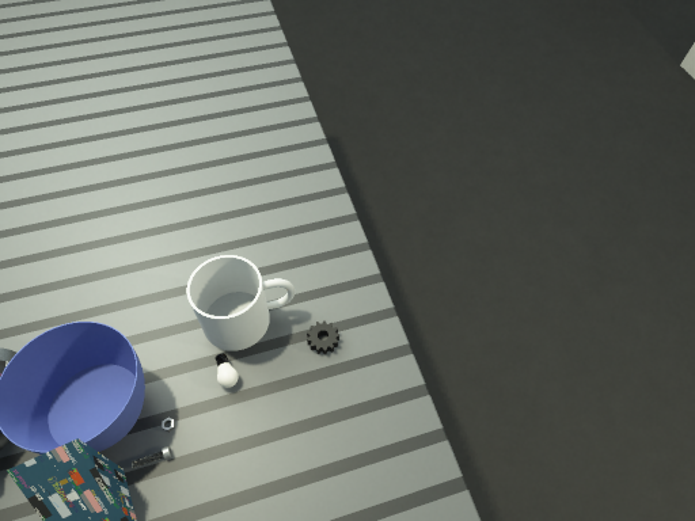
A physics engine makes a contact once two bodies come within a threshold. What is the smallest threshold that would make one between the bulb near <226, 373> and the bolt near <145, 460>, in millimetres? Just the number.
84

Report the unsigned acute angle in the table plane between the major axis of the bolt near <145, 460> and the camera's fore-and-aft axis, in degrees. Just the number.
68

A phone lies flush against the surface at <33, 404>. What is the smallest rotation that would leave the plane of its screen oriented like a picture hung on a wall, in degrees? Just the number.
18

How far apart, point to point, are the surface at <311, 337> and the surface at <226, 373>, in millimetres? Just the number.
110

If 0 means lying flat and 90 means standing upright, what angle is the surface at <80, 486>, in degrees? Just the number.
56

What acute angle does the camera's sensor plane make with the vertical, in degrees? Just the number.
56

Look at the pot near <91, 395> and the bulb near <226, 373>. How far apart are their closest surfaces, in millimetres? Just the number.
79

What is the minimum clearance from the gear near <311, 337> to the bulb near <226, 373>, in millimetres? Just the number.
91

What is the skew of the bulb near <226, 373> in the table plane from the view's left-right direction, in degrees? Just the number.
66

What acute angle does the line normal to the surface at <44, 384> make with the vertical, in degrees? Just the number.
72

